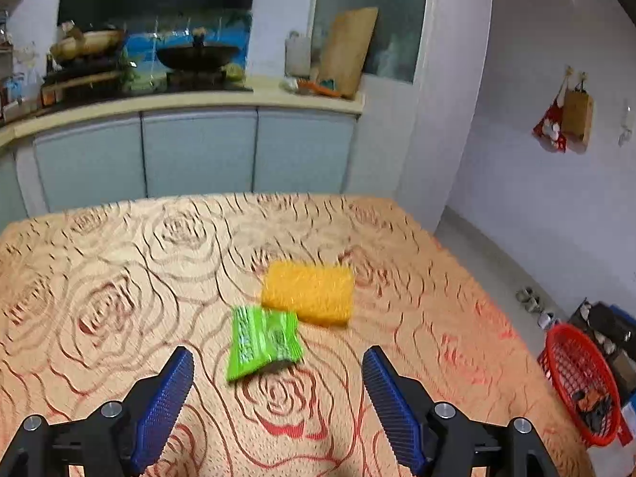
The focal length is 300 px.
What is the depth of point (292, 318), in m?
0.232
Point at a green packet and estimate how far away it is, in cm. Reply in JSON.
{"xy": [264, 336], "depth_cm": 19.5}
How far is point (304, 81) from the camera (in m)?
0.914
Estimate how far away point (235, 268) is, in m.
0.290
